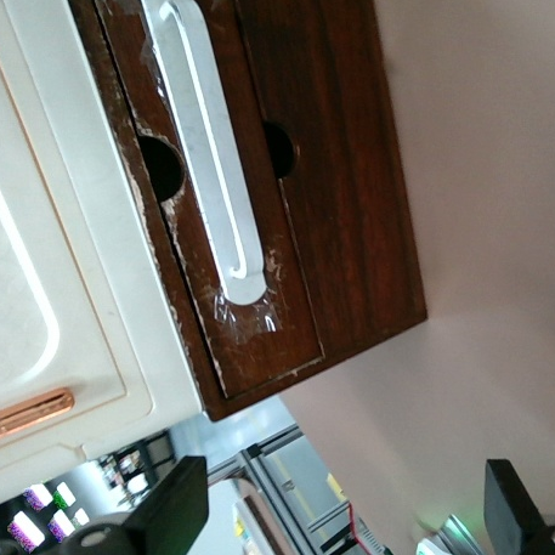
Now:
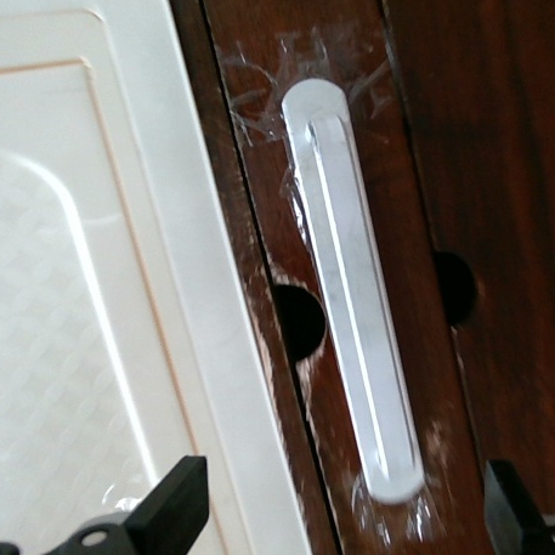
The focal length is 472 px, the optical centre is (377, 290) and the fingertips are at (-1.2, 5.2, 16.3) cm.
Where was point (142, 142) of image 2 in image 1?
out of view
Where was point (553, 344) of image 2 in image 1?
[347, 194]
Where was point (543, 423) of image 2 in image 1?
[343, 249]
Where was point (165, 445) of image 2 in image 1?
[50, 267]
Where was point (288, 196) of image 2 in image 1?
[147, 63]
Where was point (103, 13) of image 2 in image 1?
out of view
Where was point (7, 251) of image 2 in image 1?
out of view
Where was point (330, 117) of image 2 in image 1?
[188, 0]
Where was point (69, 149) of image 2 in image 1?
out of view
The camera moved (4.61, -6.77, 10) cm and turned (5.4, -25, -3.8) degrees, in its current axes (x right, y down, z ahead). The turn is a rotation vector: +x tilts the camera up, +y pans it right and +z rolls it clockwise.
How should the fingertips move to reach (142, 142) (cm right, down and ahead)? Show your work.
Same point in image 1: out of view, so can't triangulate
Depth ≈ 20.7 cm
Right of the camera = (x - centre x) × depth / focal length = (142 - 377) × 20.7 / 472 = -10.3 cm
Down from the camera = (y - centre y) × depth / focal length = (142 - 290) × 20.7 / 472 = -6.5 cm
From the fingertips = (right, down, depth) - fingertips = (-10.3, -6.5, 20.7) - (-1.2, 5.2, 16.3) = (-9.1, -11.7, 4.4) cm
Is that point where the fingertips would close? no
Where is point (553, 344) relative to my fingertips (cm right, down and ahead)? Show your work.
Same point in image 1: (347, 194)
Lens distortion: small
Corrected for the turn = (347, 194) rotated by (-5.4, 25, 3.8) degrees = (566, 240)
Parallax in y = 240 - 344 = -104 px
Pixels from centre = 240 - 290 = -50 px
Depth = (focal length × move down - pixels from centre × move ahead) / parallax = (472 × (-6.77) - (-50) × 10) / (-104) = (-3195.44 - (-500)) / (-104) = -2695.44 / (-104) = 25.9 cm
Right of the camera = (x - centre x) × depth / focal length = (553 - 377) × 25.9 / 472 = 9.7 cm
Down from the camera = (y - centre y) × depth / focal length = (344 - 290) × 25.9 / 472 = 3.0 cm
From the fingertips = (right, down, depth) - fingertips = (9.7, 3.0, 25.9) - (-1.2, 5.2, 16.3) = (10.9, -2.2, 9.6) cm
Is that point where the fingertips would close? no
